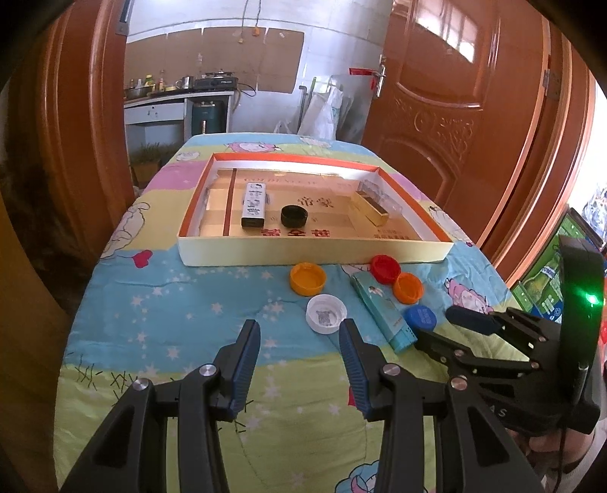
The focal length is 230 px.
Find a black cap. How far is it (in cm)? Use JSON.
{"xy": [294, 215], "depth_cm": 25.9}
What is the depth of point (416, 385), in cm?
6.6
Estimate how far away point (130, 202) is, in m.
0.246
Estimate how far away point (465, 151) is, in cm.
51.8
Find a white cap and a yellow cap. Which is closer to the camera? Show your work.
White cap: at (326, 313), depth: about 17.4 cm
Yellow cap: at (307, 278), depth: about 19.6 cm
Depths: 17.4 < 19.6
Answer: white cap
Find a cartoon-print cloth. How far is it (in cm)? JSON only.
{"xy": [170, 303], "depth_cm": 15.9}
